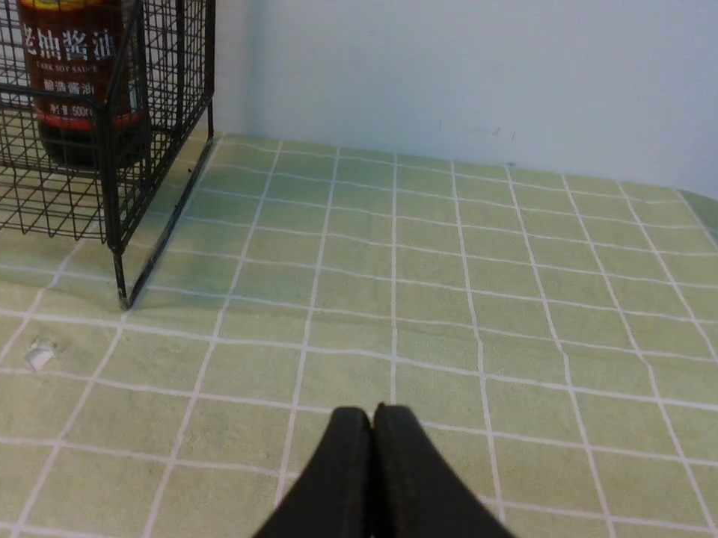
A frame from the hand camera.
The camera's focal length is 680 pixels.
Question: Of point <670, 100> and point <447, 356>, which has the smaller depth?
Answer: Point <447, 356>.

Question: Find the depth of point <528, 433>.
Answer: Approximately 34.5 centimetres.

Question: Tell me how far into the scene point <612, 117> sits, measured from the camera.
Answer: Approximately 57.9 centimetres.

